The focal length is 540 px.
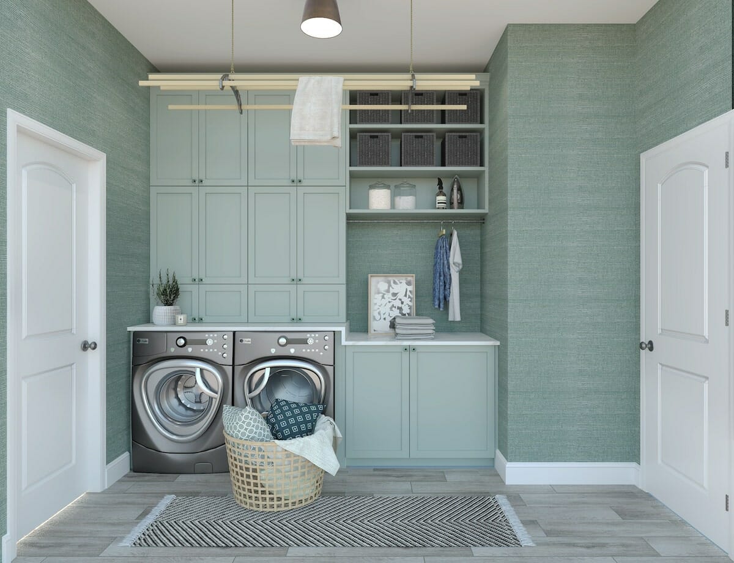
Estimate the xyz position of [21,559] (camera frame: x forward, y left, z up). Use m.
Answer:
(2.47, 1.58, -1.27)

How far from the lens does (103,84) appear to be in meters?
3.32

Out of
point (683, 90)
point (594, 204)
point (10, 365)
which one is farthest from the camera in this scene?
point (594, 204)

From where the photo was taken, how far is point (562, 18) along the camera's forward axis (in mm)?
3348

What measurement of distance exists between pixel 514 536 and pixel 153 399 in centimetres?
240

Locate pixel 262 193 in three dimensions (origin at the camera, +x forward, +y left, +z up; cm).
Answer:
(394, 76, 64)

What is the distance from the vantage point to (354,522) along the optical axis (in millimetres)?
2873

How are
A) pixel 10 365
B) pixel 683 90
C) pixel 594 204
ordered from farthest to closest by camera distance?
pixel 594 204 > pixel 683 90 > pixel 10 365

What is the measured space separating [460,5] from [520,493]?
9.62ft

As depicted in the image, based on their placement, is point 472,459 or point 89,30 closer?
point 89,30

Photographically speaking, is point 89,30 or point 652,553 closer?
point 652,553

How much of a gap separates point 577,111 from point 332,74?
1.76 m

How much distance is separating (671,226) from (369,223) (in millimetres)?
2165

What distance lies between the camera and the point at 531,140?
343 centimetres

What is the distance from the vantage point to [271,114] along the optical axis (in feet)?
12.9

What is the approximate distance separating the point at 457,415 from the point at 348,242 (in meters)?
1.60

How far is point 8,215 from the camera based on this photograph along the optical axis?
8.11 feet

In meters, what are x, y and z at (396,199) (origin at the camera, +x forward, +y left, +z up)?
(4.12, -0.22, 0.63)

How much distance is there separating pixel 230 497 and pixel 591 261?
2647 mm

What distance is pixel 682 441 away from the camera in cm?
293

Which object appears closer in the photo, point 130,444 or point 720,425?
point 720,425

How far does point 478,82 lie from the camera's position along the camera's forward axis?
2869 mm

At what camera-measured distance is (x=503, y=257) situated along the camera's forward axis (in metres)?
3.57
